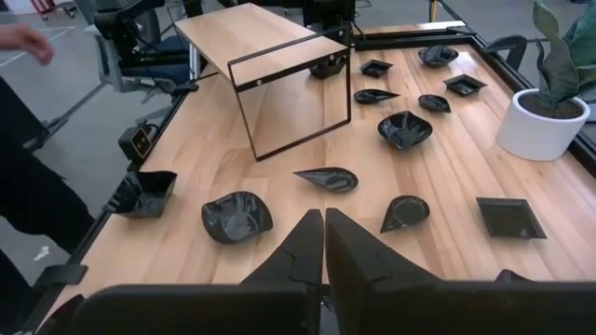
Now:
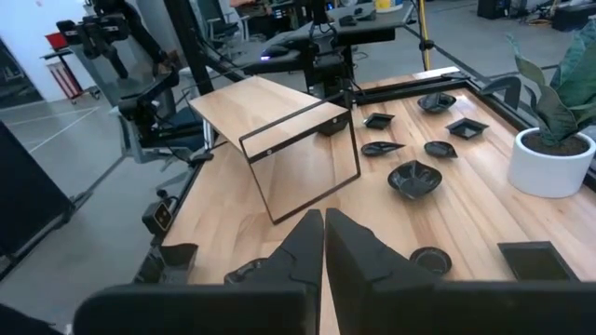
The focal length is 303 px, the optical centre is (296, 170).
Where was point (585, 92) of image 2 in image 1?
[595, 52]
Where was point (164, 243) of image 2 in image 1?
[141, 169]
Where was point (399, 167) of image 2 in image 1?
[391, 116]
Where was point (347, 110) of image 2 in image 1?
[346, 48]
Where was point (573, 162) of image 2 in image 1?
[563, 126]
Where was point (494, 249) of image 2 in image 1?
[471, 203]
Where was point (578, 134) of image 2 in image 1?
[575, 99]
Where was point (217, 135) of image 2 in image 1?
[204, 65]
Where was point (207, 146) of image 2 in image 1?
[192, 77]
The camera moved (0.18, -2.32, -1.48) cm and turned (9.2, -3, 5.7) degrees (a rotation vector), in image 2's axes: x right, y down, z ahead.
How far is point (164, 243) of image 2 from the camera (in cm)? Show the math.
Match in image 1: (141, 169)
Lens distortion: small
Without the rotation = (141, 169) rotated by (-9.2, 3, -5.7) degrees = (161, 232)
Shift in y = 232 - 243 = -11 px
Pixels from centre = 232 - 170 = 62 px
Depth = (focal length * move down - pixels from centre * move ahead) / shift = (303 * (-2.32) - 62 * (-1.48)) / (-11) = (-702.96 - (-91.76)) / (-11) = -611.2 / (-11) = 55.6 cm
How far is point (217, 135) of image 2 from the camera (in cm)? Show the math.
Match in image 1: (204, 65)
Lens distortion: small
Without the rotation = (204, 65) rotated by (-9.2, 3, -5.7) degrees = (217, 126)
Shift in y = 126 - 135 = -9 px, too small to triangulate
Depth by eye: about 89.9 cm
